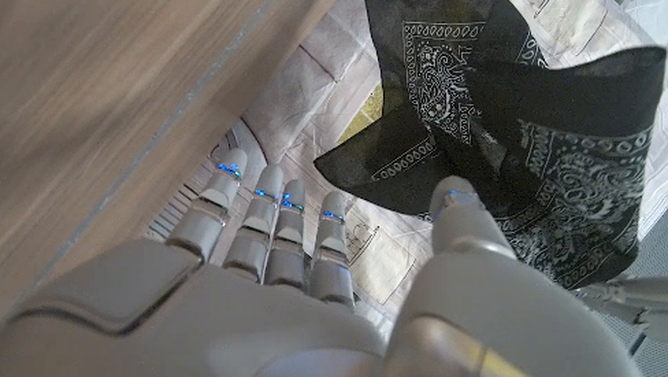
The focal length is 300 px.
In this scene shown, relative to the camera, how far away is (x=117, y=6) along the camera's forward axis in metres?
0.132

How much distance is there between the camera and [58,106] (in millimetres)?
136

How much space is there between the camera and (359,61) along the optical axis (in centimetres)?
60.6

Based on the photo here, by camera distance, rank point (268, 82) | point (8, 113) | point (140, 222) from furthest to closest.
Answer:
point (268, 82) → point (140, 222) → point (8, 113)

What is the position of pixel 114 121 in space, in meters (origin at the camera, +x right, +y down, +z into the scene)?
(-0.143, -0.040, 0.187)

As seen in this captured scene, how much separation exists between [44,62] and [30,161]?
5.7 centimetres

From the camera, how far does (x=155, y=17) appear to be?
0.160 metres

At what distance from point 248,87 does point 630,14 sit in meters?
0.757

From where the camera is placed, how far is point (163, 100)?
0.230 m

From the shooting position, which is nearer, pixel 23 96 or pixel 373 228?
pixel 23 96

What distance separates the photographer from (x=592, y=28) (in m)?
0.668

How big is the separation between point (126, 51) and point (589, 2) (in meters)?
0.826

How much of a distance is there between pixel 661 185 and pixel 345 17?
795 millimetres

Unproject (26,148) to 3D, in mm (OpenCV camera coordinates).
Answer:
(-148, -18, 134)

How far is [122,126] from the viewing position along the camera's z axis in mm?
200

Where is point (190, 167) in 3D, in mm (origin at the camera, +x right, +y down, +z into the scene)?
(-233, -30, 476)

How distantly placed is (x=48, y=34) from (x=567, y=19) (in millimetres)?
810

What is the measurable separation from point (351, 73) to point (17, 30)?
543mm

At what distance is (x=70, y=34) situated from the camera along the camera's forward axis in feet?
0.390

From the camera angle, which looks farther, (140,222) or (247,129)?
(247,129)

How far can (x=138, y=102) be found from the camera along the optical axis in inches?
7.84

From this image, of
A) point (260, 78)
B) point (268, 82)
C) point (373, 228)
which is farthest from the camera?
point (373, 228)

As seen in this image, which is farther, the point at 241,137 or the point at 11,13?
the point at 241,137
